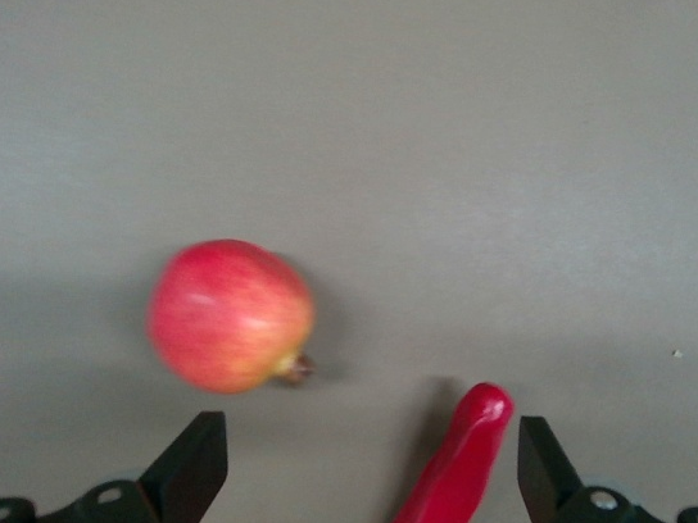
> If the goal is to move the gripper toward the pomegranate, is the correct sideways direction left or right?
left
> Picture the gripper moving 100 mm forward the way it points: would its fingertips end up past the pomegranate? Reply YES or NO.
YES.
